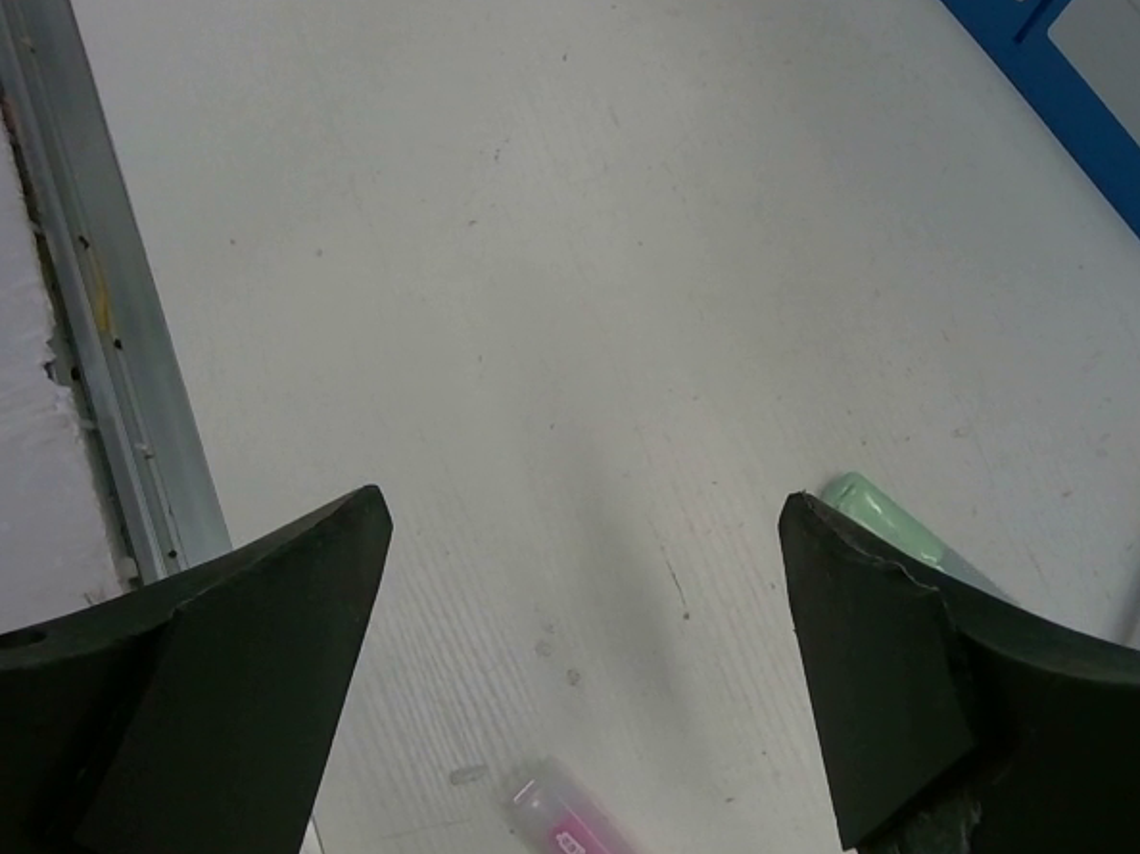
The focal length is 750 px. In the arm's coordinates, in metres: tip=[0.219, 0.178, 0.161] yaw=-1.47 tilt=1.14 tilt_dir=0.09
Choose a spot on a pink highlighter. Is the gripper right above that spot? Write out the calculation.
Pink highlighter: at (565, 828)
Going straight down, the gripper lands at: (592, 564)
Error right in the picture: about -0.008 m
Error up in the picture: about -0.092 m
Picture right, in the arm's axes = (cos(yaw), sin(yaw)) = (cos(-1.47), sin(-1.47)) = (0.101, -0.995)
Picture up, in the arm's axes = (-sin(yaw), cos(yaw)) = (0.995, 0.101)
Move = error right * picture right + error up * picture up = -0.008 * (0.101, -0.995) + (-0.092) * (0.995, 0.101) = (-0.092, -0.001) m
Goal = tip + move = (0.219, 0.178) + (-0.092, -0.001) = (0.127, 0.177) m
Distance to move = sqrt((-0.092)^2 + (-0.001)^2) = 0.092 m
Lined up (within 0.02 m)? 0.092 >= 0.02, so no
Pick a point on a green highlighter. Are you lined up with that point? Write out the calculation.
Green highlighter: at (851, 494)
Going straight down, the gripper lands at: (592, 564)
Error right in the picture: about 0.097 m
Error up in the picture: about 0.025 m
Picture right, in the arm's axes = (cos(yaw), sin(yaw)) = (cos(-1.47), sin(-1.47)) = (0.101, -0.995)
Picture up, in the arm's axes = (-sin(yaw), cos(yaw)) = (0.995, 0.101)
Move = error right * picture right + error up * picture up = 0.097 * (0.101, -0.995) + 0.025 * (0.995, 0.101) = (0.035, -0.094) m
Goal = tip + move = (0.219, 0.178) + (0.035, -0.094) = (0.254, 0.084) m
Distance to move = sqrt(0.035^2 + (-0.094)^2) = 0.100 m
Lined up (within 0.02 m)? 0.100 >= 0.02, so no
